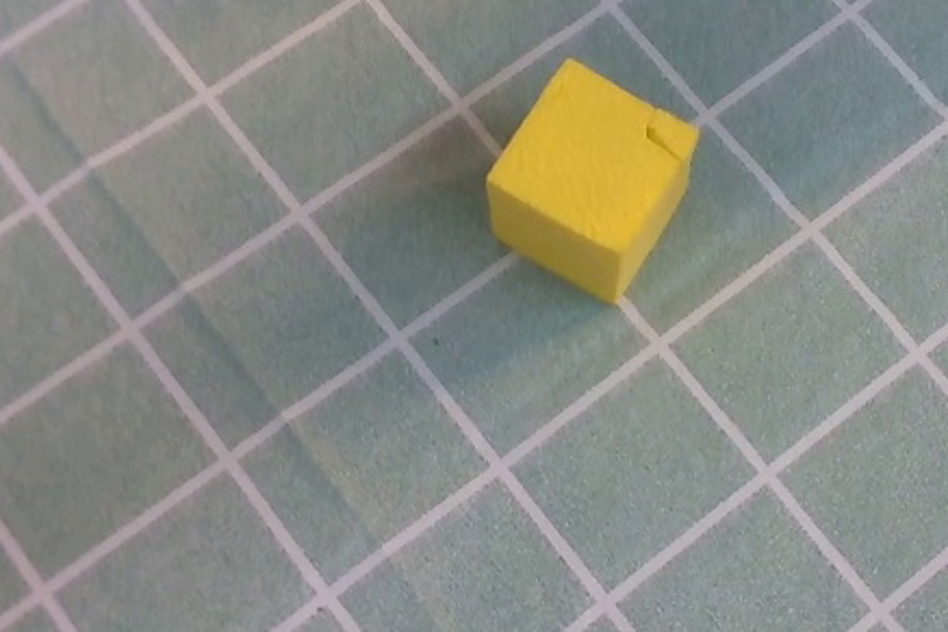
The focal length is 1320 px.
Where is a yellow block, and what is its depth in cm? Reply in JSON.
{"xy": [591, 177], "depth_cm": 30.0}
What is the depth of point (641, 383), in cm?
32.4
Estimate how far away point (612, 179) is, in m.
0.30
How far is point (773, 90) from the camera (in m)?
0.35
